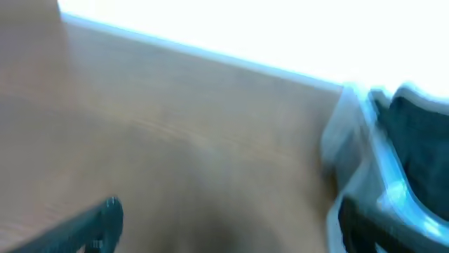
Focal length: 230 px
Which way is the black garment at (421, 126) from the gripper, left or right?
Right

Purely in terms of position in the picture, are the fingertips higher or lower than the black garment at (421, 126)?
Lower

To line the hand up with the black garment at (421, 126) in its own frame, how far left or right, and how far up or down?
19.8 cm right, 2.7 cm down

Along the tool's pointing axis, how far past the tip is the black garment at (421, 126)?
Approximately 13.5 cm

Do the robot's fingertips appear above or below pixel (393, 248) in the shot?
Above

